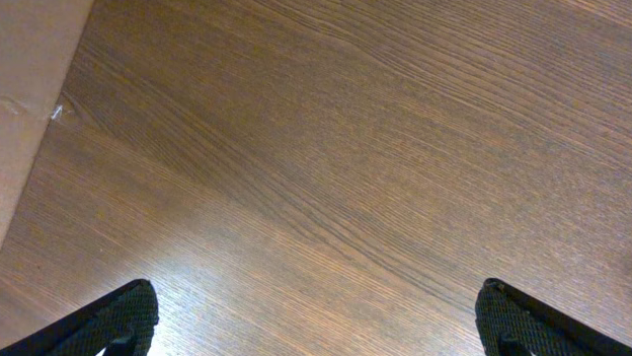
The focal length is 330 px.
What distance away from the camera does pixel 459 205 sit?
0.28m

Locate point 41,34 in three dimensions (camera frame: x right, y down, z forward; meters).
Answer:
(-0.292, -0.152, 0.350)

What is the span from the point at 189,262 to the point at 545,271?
0.33 meters

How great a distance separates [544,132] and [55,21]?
1.604 ft

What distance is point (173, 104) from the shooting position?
12.86 inches

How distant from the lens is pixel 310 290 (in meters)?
0.31

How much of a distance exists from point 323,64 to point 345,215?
0.458 ft

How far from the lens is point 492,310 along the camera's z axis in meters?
0.09

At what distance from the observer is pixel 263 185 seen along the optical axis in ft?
1.03

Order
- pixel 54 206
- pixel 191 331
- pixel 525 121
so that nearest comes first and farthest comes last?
pixel 525 121 → pixel 191 331 → pixel 54 206

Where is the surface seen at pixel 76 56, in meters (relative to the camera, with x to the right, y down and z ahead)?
(-0.250, -0.127, 0.344)

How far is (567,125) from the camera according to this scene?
26.8cm

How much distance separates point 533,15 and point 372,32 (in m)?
0.13

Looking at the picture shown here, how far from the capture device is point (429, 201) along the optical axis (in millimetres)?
289

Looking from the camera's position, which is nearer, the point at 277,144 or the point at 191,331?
the point at 277,144

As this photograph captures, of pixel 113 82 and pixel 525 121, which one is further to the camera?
pixel 113 82

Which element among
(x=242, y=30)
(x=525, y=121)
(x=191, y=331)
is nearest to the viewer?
(x=525, y=121)

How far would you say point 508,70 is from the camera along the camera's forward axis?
0.901 feet

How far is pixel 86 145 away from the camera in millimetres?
345

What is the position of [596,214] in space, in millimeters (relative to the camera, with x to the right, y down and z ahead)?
(233, 30, 267)

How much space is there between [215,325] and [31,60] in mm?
341

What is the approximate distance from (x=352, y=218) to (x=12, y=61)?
40.0 centimetres
